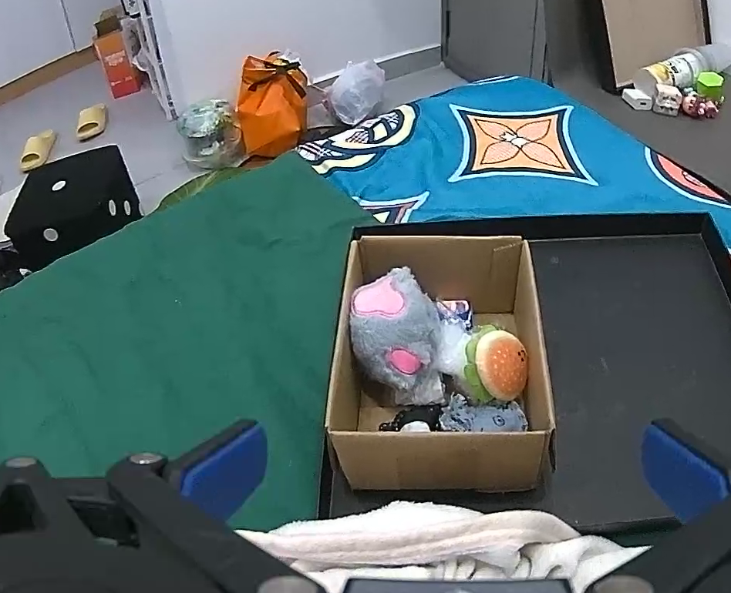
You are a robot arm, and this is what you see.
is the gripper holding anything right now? no, its jaws are open and empty
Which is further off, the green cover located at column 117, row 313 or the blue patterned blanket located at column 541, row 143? The blue patterned blanket
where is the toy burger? in the open cardboard box
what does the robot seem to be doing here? it looks like it's picking up toys from a box or putting them into it.
